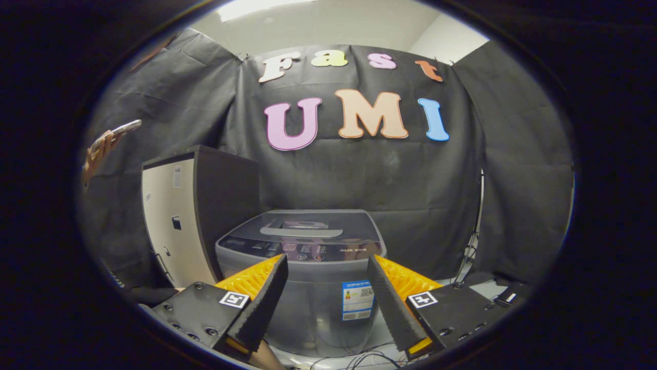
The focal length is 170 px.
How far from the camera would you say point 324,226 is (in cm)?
42.8

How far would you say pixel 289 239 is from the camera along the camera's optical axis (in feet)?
1.147

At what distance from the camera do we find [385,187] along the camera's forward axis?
0.716 m

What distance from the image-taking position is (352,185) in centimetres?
72.6

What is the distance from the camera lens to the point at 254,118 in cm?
74.2

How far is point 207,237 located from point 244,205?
0.631 feet

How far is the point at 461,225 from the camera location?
717mm

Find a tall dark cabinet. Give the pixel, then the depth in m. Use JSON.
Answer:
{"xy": [197, 210], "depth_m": 0.272}

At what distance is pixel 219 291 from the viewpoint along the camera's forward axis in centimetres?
6.2

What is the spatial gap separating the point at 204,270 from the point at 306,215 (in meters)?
0.375

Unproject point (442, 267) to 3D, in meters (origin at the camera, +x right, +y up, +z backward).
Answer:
(0.657, -0.522, -0.746)

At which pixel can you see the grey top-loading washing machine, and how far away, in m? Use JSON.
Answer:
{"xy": [308, 277], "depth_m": 0.263}

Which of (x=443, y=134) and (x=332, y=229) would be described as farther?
(x=443, y=134)

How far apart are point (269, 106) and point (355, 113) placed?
441 millimetres

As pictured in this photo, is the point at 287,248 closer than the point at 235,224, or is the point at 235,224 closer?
the point at 287,248

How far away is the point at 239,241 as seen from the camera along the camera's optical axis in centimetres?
32.6

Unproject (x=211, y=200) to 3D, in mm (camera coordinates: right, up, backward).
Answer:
(-283, -23, -317)

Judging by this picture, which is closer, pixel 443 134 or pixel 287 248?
pixel 287 248

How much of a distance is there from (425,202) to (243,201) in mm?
750
